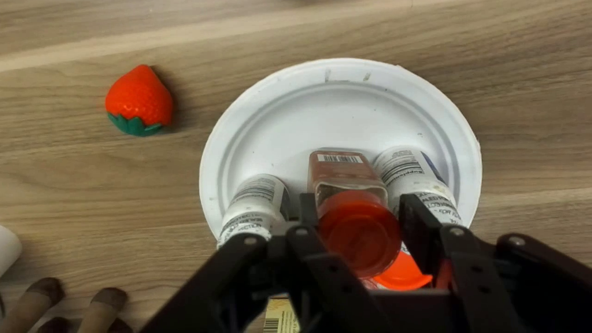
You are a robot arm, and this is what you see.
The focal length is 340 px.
Is the strawberry plush toy found to the left or right of the white plate at (356, 104) in this wrist-cam image?
A. right
B. left
Answer: B
Is the strawberry plush toy too wide for the fingers, given they open to 2.4 inches?
A. Yes
B. No
Answer: B
